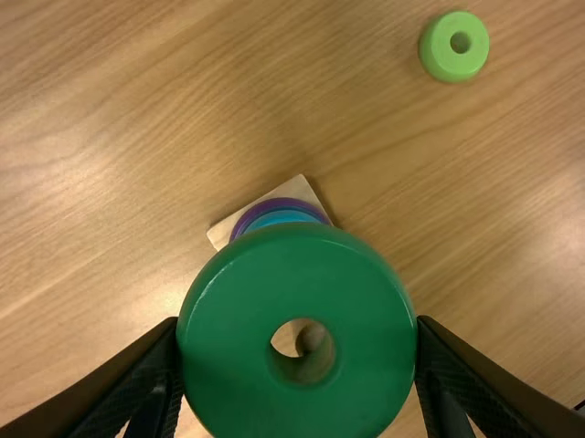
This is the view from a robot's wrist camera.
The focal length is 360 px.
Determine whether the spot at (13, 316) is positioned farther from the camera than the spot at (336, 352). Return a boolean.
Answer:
True
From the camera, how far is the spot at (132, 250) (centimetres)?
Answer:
27.3 cm
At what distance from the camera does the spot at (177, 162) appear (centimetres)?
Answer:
27.2 cm
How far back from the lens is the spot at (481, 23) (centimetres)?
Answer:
27.3 cm
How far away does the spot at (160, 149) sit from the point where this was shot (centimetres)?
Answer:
27.0 cm
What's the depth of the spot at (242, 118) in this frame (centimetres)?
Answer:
27.6 cm
